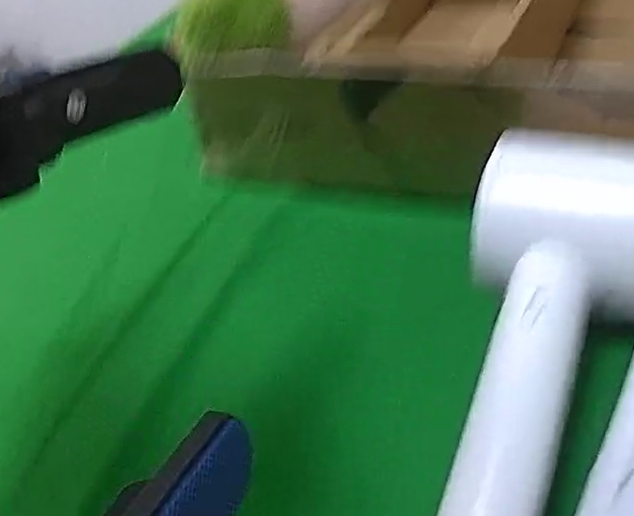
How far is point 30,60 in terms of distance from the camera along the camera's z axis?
9.695ft

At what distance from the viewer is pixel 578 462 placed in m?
0.160

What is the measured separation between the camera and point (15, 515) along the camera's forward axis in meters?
0.220

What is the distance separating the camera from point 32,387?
272 mm

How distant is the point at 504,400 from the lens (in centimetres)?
14.4

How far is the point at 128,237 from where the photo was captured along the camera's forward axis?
33.3 centimetres

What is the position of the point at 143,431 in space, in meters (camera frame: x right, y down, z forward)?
(-0.072, 0.067, 0.229)

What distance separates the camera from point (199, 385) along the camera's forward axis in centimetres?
23.6

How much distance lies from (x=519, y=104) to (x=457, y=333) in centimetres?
8.4

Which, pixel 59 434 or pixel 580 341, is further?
pixel 59 434

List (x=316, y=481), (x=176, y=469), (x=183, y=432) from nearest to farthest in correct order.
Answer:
(x=176, y=469) → (x=316, y=481) → (x=183, y=432)

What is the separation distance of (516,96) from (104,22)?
2.595 m

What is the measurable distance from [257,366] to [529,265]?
11.6 centimetres

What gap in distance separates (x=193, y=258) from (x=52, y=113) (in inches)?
6.60

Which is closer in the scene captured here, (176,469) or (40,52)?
(176,469)

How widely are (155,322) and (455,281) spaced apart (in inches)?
5.40

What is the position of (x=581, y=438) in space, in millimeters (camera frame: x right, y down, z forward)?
(77, 56, 165)

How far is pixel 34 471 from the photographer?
9.21 inches

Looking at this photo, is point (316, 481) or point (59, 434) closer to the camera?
point (316, 481)

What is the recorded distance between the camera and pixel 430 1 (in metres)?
0.330

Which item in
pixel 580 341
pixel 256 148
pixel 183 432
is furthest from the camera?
pixel 256 148

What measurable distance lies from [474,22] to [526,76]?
5.19 inches

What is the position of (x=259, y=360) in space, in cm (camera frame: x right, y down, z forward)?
(-2.3, 3.9, 23.6)
